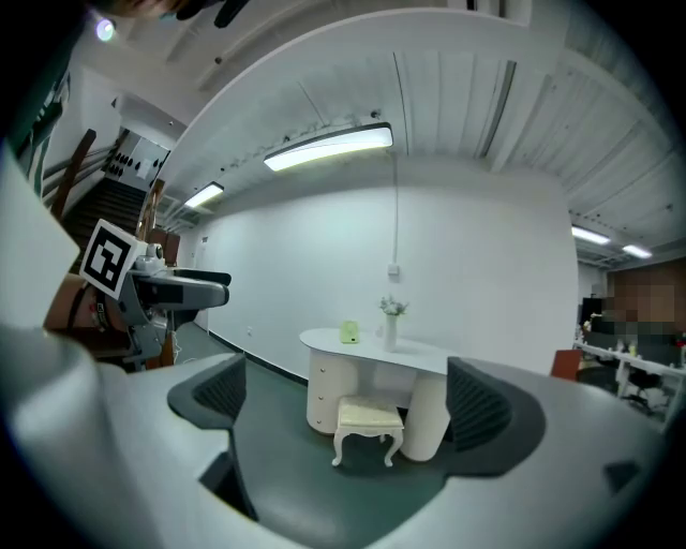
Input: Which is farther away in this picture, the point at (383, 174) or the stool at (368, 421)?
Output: Depth comparison of the point at (383, 174) and the stool at (368, 421): the farther is the point at (383, 174).
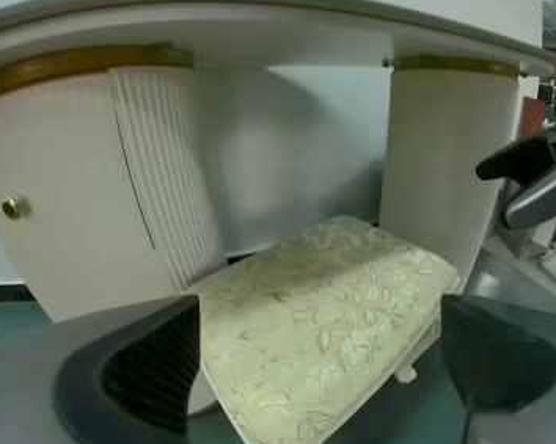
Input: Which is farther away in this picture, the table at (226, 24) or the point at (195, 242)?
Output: Depth comparison of the table at (226, 24) and the point at (195, 242): the farther is the point at (195, 242).
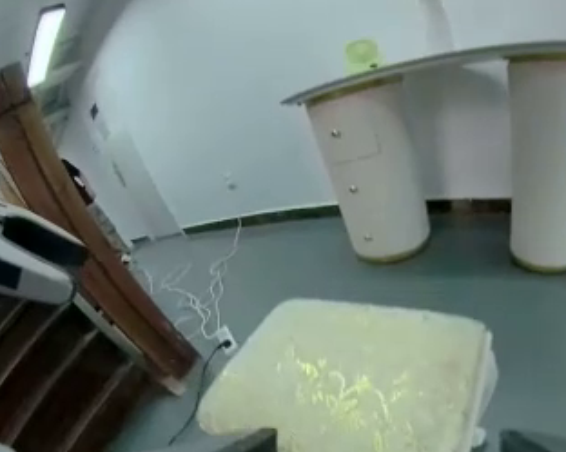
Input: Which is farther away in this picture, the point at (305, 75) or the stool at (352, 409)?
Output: Depth comparison of the point at (305, 75) and the stool at (352, 409): the farther is the point at (305, 75).
